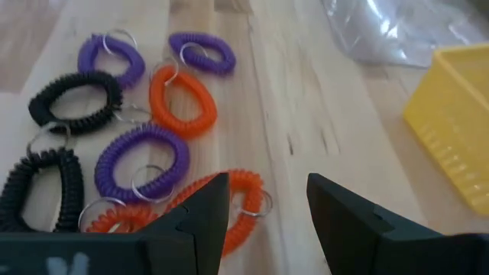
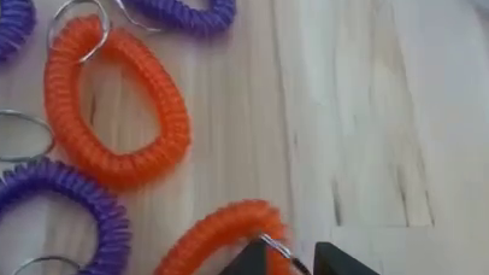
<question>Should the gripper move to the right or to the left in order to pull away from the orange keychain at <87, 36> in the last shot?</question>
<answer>right</answer>
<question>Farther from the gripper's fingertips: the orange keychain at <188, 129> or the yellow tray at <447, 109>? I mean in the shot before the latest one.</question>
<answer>yellow tray</answer>
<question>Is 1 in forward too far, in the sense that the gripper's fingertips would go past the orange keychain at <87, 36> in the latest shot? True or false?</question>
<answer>false</answer>
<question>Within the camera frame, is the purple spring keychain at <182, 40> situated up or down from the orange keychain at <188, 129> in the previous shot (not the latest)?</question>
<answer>up</answer>
